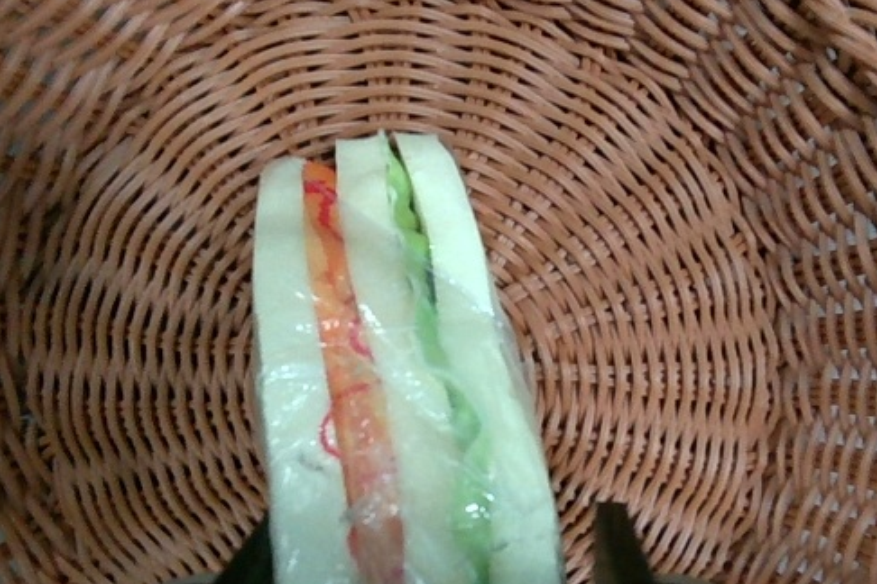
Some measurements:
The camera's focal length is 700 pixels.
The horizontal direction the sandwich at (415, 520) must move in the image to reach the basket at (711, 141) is right.
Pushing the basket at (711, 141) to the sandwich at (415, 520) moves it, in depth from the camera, closer
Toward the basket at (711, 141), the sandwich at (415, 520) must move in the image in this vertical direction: up.
